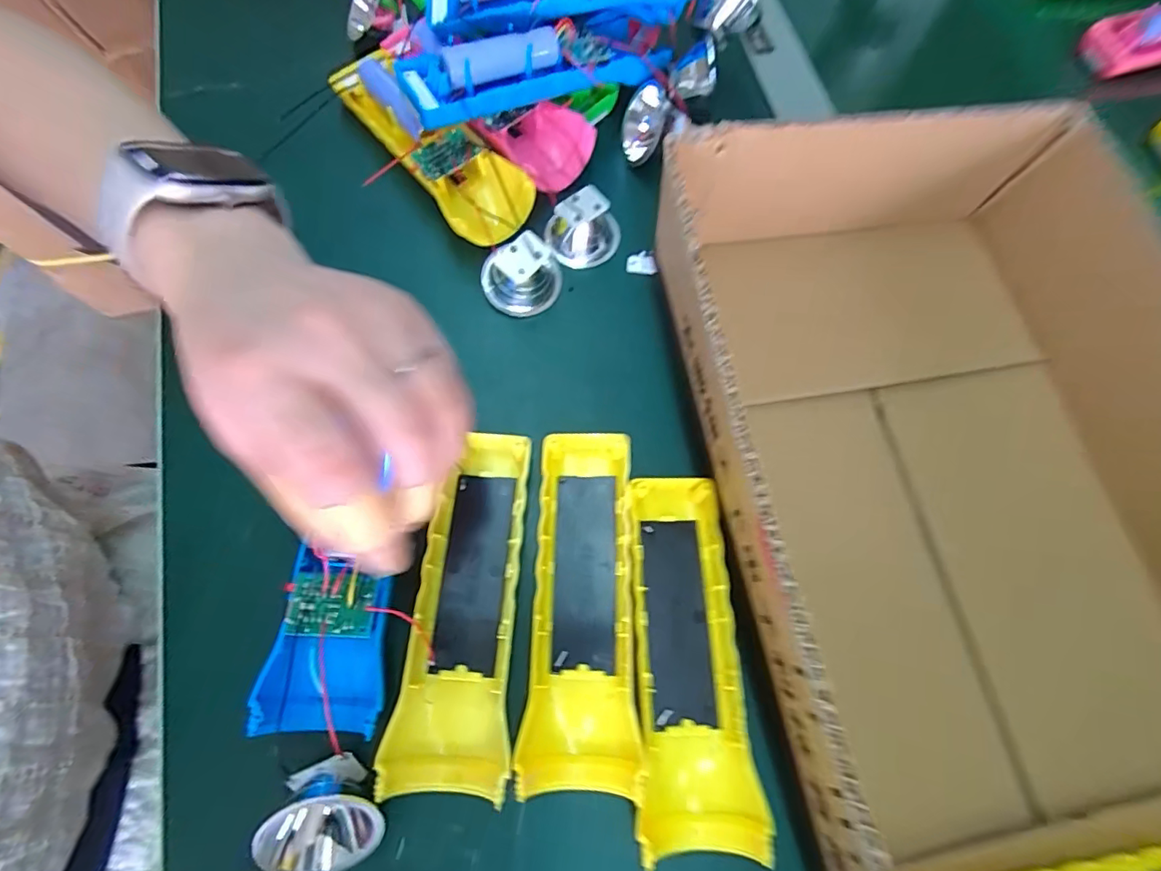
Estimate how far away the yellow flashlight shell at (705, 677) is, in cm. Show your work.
Endpoints: (700, 478), (705, 851)
Actual size ≈ 16.5 cm
Size in the image = sqrt((705 - 700)^2 + (851 - 478)^2) = 373 px
Focal length ≈ 520 px
Depth = focal length * actual size / size in the image = 520 * 16.5 / 373 = 23.0 cm
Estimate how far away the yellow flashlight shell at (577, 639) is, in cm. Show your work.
Endpoints: (577, 432), (577, 791)
Actual size ≈ 16.5 cm
Size in the image = 791 - 432 = 359 px
Depth = focal length * actual size / size in the image = 520 * 16.5 / 359 = 23.9 cm
